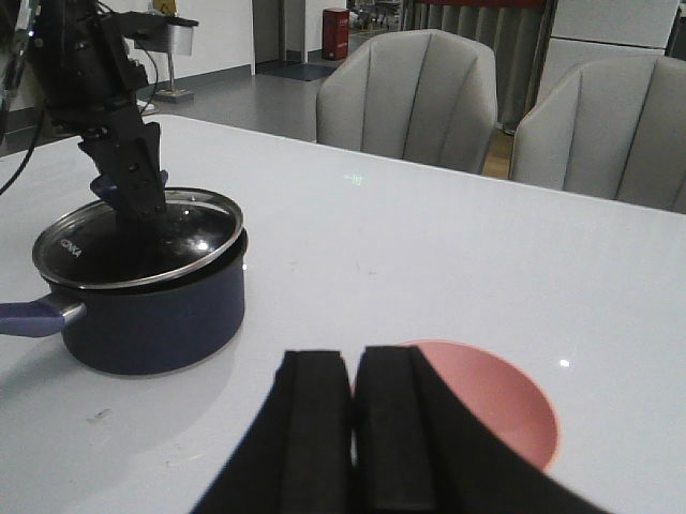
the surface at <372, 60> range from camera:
139.3 cm.
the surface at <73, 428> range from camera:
38.9 cm.
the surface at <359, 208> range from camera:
76.2 cm.
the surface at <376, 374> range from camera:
10.0 cm.
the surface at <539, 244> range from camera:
68.5 cm.
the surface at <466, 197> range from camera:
81.3 cm.
